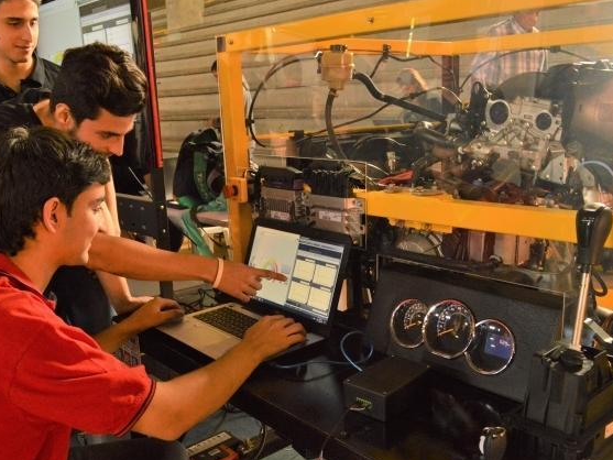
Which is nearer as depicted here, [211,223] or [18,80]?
[18,80]

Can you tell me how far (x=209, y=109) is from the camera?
5828 mm

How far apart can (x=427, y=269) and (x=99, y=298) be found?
1.26 metres

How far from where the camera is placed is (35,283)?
1.11 meters

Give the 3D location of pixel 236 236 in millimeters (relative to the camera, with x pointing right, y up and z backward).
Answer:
(-226, -20, -1888)

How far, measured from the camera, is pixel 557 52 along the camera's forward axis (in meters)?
1.61

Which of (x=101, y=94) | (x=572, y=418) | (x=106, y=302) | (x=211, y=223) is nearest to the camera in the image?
(x=572, y=418)

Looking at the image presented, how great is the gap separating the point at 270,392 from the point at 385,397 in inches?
10.8

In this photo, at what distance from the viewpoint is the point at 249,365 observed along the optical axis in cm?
124

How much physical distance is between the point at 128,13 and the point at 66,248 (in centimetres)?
115

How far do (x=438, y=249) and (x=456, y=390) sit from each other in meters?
0.34

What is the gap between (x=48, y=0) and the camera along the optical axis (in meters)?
2.59

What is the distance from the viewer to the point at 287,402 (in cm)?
118

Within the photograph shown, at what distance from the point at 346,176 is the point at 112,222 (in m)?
0.85

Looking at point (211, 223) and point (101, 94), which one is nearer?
point (101, 94)

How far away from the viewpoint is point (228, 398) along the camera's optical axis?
1.20 metres

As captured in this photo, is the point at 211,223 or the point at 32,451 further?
the point at 211,223

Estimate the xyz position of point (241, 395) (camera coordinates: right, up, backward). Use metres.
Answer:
(-0.14, -0.35, -1.25)

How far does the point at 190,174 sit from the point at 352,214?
183 cm

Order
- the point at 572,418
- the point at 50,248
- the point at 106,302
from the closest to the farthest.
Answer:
1. the point at 572,418
2. the point at 50,248
3. the point at 106,302

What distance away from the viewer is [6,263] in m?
1.06

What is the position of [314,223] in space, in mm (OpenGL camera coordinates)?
(20, 16, -1575)

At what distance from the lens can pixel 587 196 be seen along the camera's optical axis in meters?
1.18
